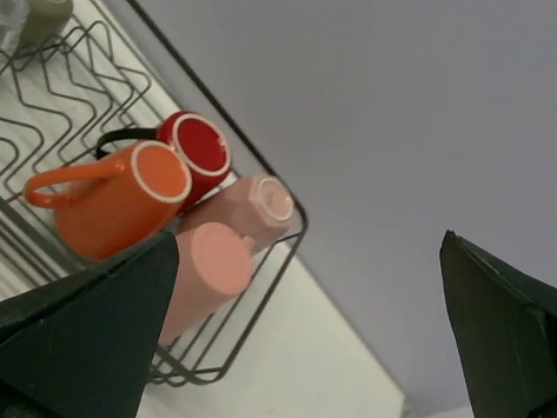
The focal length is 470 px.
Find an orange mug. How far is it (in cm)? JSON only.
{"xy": [124, 196], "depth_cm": 36.4}
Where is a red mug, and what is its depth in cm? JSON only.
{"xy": [190, 133], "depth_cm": 45.7}
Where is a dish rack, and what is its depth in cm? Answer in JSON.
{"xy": [22, 113], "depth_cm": 44.9}
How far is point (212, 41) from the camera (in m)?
0.577
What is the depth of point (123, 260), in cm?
11.6
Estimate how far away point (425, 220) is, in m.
0.582
